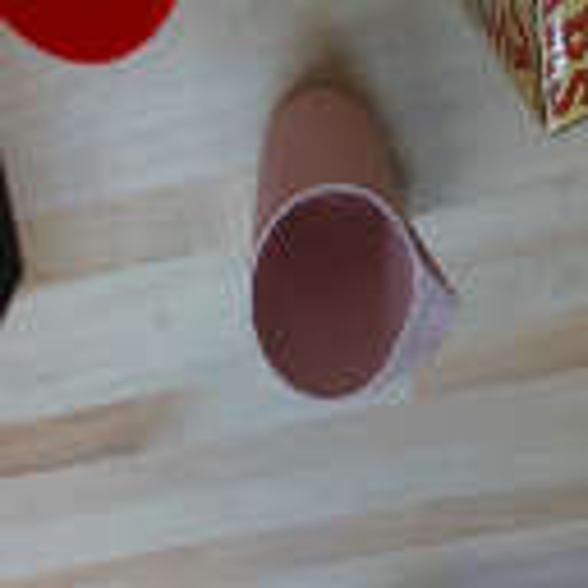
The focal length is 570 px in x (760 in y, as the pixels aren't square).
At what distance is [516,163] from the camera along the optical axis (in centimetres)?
33.7

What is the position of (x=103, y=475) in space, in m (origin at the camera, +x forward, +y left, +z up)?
(0.415, 0.139, -0.100)

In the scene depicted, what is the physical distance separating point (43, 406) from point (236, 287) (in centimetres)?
15.2

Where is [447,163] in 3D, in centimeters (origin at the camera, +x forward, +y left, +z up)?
(33.6, -9.0, 5.7)

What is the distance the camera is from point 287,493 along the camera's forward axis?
0.423 meters

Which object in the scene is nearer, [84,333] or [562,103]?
[562,103]

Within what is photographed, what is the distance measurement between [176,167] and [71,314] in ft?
0.346

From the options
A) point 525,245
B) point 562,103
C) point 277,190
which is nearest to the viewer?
point 562,103

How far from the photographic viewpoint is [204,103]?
32.1cm

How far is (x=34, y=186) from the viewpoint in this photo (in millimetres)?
338

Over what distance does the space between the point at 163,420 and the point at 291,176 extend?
0.199m

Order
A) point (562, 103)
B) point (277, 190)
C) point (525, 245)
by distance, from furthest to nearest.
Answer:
point (525, 245) → point (277, 190) → point (562, 103)

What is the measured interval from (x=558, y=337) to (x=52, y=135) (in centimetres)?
32.9

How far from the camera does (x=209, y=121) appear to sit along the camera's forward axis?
32.5cm

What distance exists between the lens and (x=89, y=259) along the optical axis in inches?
14.01

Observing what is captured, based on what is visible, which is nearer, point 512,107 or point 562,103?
point 562,103

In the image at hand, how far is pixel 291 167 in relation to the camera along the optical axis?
26.5 cm

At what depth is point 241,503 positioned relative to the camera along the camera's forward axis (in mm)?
426

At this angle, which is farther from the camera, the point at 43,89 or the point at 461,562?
the point at 461,562

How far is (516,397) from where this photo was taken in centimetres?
39.5

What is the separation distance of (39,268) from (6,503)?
15.4 centimetres

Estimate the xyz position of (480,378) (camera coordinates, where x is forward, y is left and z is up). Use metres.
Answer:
(0.389, -0.126, -0.044)

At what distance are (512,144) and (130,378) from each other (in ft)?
0.876
